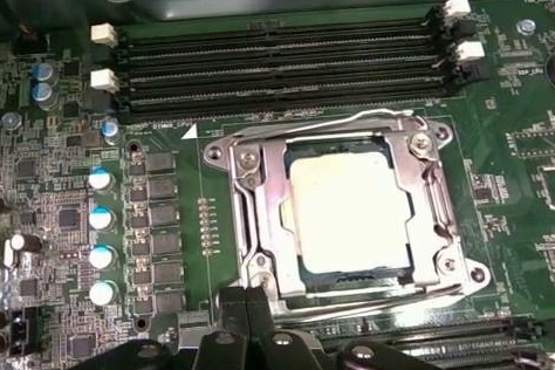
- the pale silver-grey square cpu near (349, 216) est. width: 1.8 in
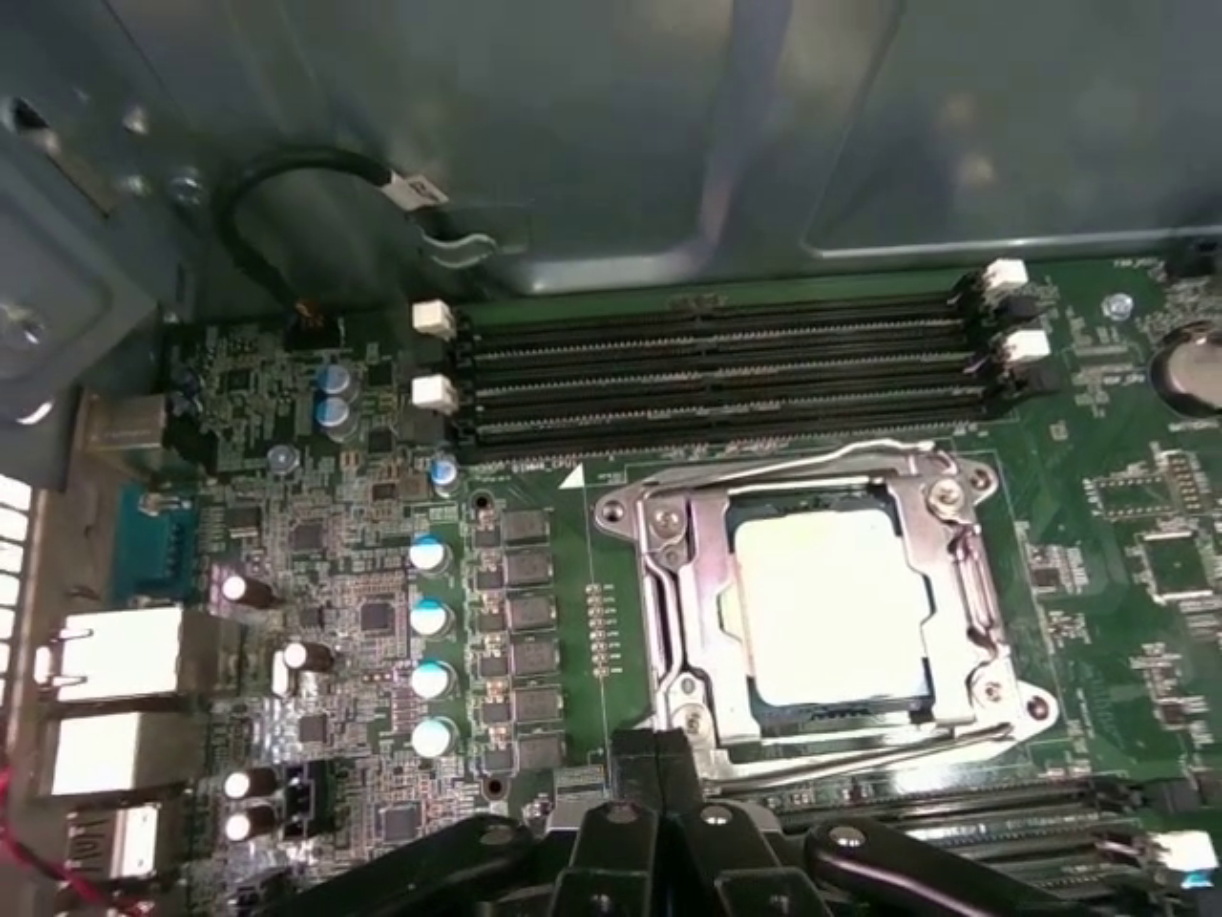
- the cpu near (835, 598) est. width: 1.9 in
